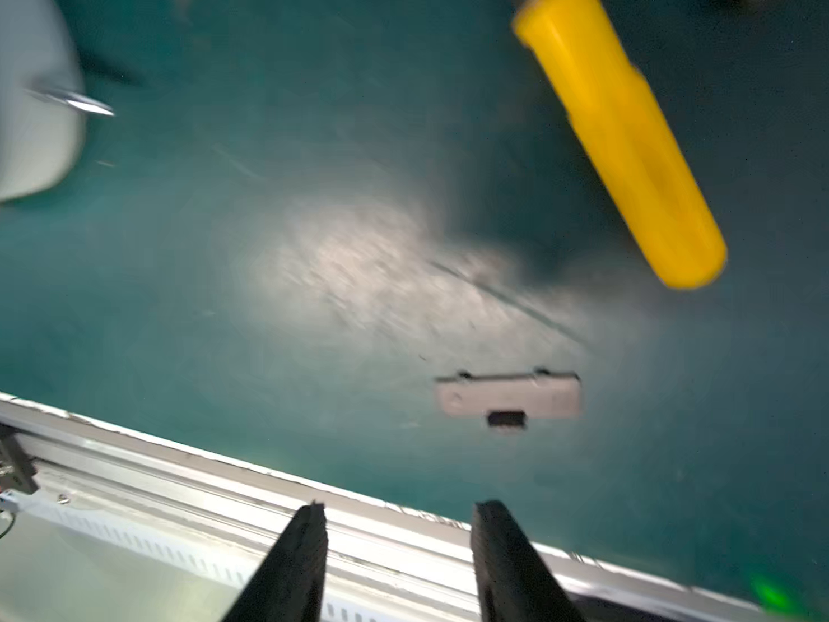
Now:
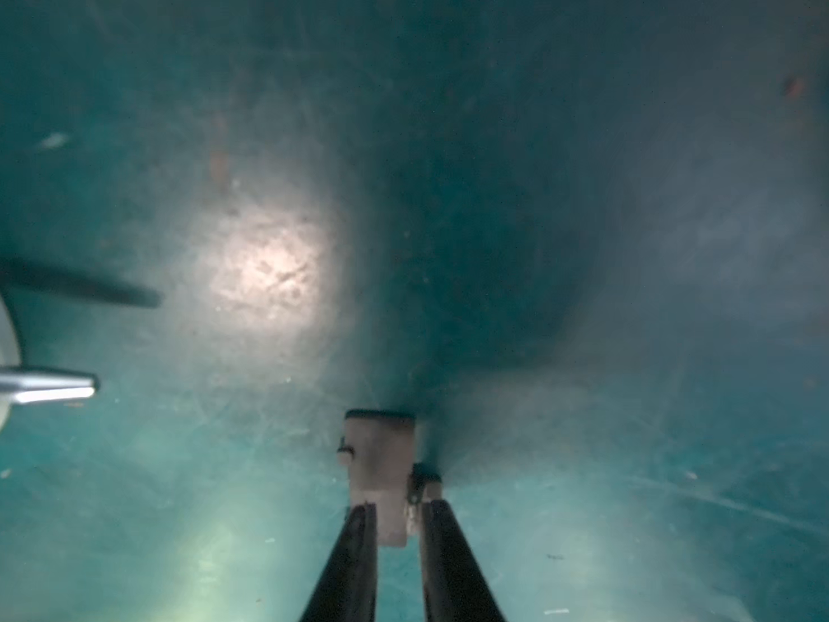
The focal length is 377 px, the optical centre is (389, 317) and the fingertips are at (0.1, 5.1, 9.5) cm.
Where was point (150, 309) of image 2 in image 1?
[146, 89]
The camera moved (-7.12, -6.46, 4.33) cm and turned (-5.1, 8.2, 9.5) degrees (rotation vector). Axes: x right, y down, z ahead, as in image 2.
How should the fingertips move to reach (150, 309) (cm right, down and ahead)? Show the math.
In image 1: (146, 89)
Lens distortion: small, but non-square pixels can throw off triangulation
Estimated depth ≈ 7.7 cm
Right of the camera = (x - centre x) × depth / focal length = (150 - 389) × 7.7 / 377 = -4.9 cm
Down from the camera = (y - centre y) × depth / focal length = (309 - 317) × 7.7 / 377 = -0.2 cm
From the fingertips = (right, down, depth) - fingertips = (-4.9, -0.2, 7.7) - (0.1, 5.1, 9.5) = (-5.0, -5.3, -1.8) cm
Between the fingers? no
